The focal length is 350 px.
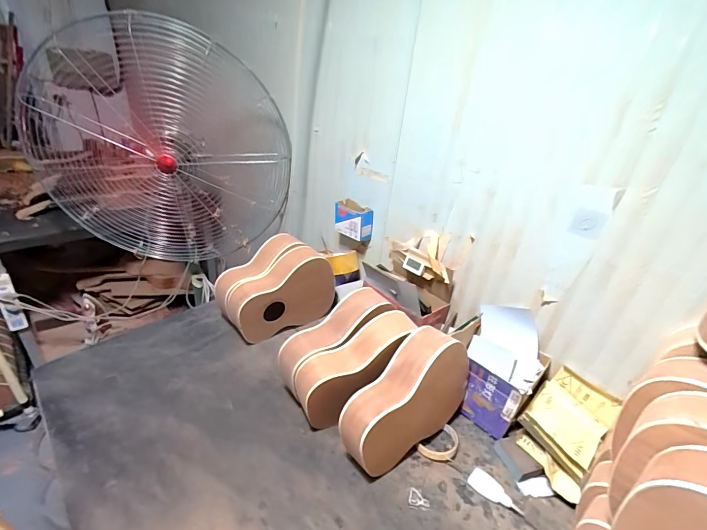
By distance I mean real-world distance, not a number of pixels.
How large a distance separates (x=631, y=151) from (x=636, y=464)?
44.8 centimetres

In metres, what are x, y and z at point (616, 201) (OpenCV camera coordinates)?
(0.437, -0.105, 0.583)

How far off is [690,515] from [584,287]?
0.412 m

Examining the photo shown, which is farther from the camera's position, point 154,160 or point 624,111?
point 154,160

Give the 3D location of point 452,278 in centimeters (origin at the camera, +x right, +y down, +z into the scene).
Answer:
(23.8, 3.1, 84.3)

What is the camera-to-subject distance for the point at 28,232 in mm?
1222

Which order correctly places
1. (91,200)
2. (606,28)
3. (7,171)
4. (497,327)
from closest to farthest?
1. (606,28)
2. (497,327)
3. (91,200)
4. (7,171)

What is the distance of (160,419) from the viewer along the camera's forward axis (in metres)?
0.664

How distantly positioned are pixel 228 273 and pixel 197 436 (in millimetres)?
358

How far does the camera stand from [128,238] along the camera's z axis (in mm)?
1255

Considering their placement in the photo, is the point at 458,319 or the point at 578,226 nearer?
the point at 578,226

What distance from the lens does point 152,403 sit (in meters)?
0.692

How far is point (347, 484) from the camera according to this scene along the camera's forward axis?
0.602 metres

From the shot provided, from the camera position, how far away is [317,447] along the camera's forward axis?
656mm

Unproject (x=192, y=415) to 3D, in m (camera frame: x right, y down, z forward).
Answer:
(-0.312, 0.293, 0.679)

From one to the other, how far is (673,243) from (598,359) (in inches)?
9.80

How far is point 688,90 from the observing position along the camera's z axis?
0.499 meters

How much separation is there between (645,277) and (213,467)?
2.609 ft

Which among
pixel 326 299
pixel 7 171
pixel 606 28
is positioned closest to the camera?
pixel 606 28

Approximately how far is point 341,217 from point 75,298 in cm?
161.5

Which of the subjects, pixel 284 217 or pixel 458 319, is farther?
pixel 284 217

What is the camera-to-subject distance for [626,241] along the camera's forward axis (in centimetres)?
58.7

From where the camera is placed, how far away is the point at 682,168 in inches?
20.48
